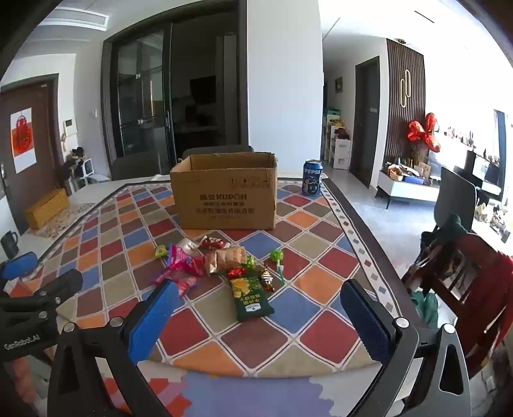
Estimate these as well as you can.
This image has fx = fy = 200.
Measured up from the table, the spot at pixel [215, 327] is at 0.0 inches.
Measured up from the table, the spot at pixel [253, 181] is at 4.8 inches.
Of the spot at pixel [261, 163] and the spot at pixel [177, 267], the spot at pixel [177, 267] is lower.
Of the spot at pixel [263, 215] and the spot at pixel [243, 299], the spot at pixel [263, 215] is higher.
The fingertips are 6.2 inches off the table.
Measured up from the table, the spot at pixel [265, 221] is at 1.0 inches.
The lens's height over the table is 10.0 inches.
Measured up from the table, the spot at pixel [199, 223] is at 0.8 inches.
